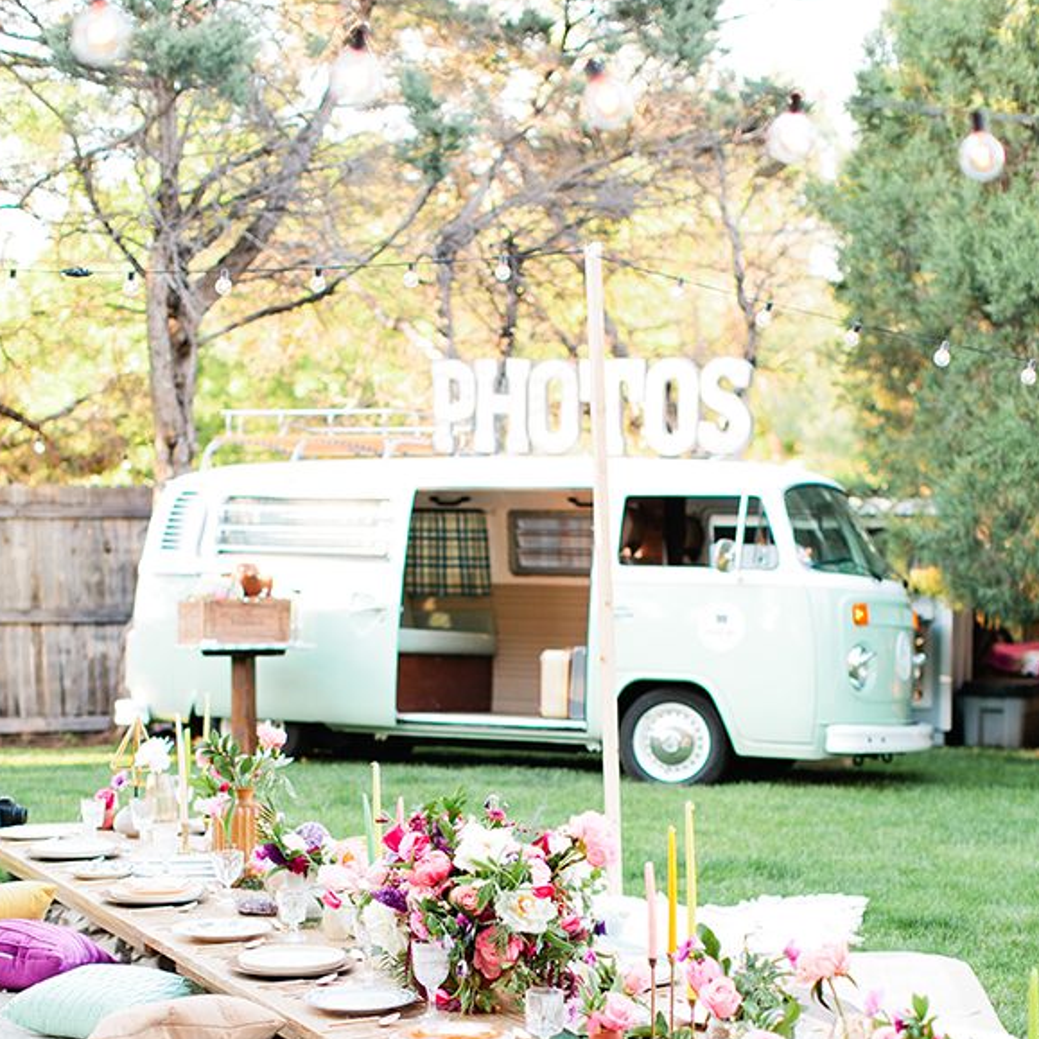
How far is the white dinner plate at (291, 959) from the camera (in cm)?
427.3
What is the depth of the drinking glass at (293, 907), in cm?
455.5
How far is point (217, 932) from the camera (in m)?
4.664
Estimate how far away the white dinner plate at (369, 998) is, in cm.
392.8
